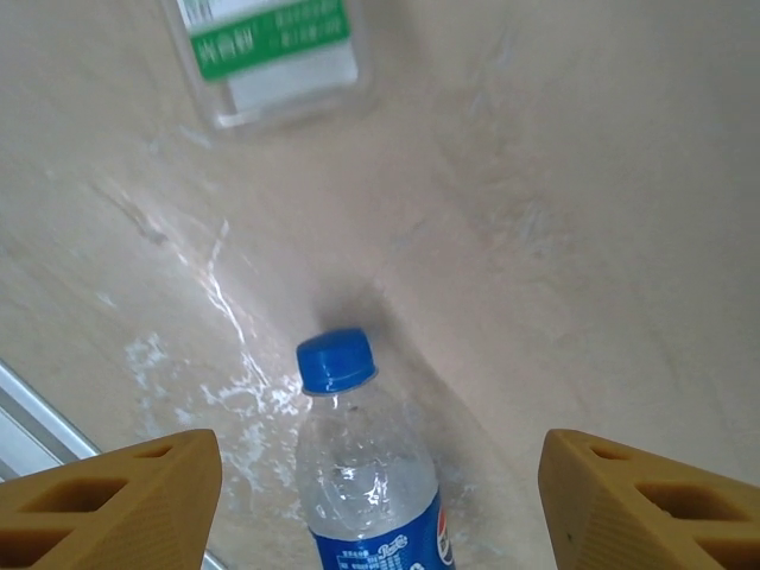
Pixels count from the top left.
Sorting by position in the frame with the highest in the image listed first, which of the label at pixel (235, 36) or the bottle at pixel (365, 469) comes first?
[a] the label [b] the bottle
a
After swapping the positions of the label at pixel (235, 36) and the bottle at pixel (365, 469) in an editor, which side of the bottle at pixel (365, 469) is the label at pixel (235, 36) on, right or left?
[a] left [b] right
b
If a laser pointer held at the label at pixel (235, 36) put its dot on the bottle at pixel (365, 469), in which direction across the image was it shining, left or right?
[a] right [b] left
a
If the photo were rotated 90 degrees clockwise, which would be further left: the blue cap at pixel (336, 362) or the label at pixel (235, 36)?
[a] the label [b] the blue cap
b
